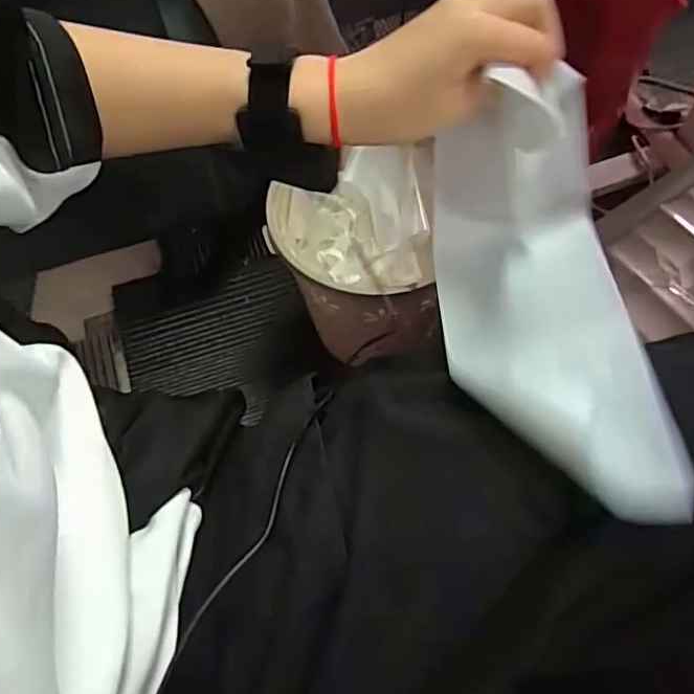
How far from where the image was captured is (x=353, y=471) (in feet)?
1.108

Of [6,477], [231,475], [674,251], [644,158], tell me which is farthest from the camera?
[644,158]

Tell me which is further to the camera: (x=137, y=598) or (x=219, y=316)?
(x=219, y=316)

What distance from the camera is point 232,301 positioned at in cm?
95.7

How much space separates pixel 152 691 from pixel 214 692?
0.052 m

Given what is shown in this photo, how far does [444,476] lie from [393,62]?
8.84 inches

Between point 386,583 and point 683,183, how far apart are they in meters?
0.697

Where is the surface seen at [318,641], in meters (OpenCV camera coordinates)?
(-0.016, 0.162, 0.330)

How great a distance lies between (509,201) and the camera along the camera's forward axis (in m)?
0.366

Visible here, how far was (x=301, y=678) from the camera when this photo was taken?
33.0 centimetres

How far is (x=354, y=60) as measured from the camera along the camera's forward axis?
32.1 cm

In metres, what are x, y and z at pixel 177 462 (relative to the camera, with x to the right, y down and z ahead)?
(-0.097, 0.066, 0.339)

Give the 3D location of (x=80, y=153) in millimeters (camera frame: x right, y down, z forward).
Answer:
(-142, -103, 314)

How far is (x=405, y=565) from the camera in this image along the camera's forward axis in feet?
1.064

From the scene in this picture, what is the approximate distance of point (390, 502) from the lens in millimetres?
328

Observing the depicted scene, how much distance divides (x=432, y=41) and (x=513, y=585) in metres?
0.284

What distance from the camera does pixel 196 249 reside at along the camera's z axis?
0.989 meters

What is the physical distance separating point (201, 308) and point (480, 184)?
0.674m

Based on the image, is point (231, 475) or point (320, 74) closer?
point (320, 74)

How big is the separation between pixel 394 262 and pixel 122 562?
45.6 cm

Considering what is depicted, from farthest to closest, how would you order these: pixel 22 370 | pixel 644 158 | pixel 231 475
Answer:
pixel 644 158
pixel 231 475
pixel 22 370

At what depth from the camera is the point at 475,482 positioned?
327 mm

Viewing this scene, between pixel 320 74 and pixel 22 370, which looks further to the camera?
pixel 320 74
